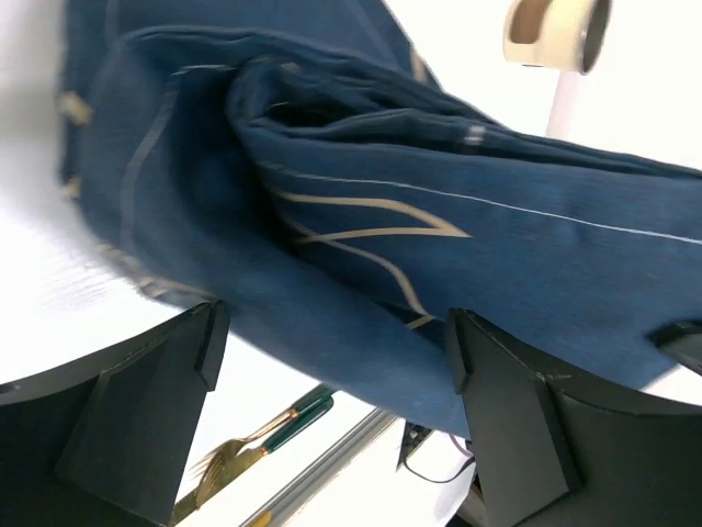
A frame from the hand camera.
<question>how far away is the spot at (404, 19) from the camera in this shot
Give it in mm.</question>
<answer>Somewhere near 319 mm.</answer>
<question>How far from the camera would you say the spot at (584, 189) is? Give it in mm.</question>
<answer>134 mm, roughly.</answer>
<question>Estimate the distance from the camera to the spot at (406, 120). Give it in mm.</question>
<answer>Estimated at 141 mm.</answer>
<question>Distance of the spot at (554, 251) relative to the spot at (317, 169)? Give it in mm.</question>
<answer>My estimate is 86 mm.</answer>
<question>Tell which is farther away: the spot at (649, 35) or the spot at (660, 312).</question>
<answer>The spot at (649, 35), by depth.</answer>
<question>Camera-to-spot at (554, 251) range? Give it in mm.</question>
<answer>The depth is 146 mm.</answer>
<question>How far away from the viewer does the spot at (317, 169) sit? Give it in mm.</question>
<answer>About 150 mm.</answer>
